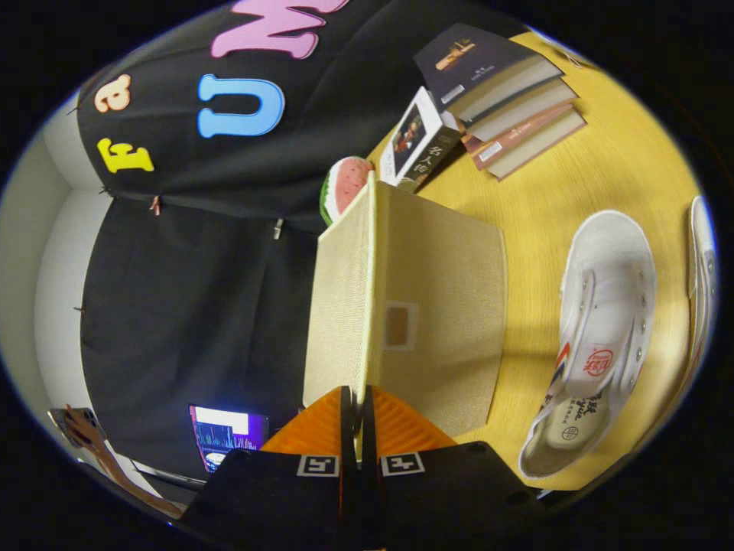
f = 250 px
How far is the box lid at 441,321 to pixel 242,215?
122.3 cm

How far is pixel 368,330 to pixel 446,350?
7.6 cm

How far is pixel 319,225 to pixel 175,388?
119.1 cm

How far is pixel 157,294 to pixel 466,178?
132.5 cm

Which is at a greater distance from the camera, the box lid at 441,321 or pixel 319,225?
Pixel 319,225

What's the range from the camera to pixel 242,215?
112.3 cm

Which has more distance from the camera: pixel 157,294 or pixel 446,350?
Pixel 157,294

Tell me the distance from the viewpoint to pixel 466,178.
32.7 cm

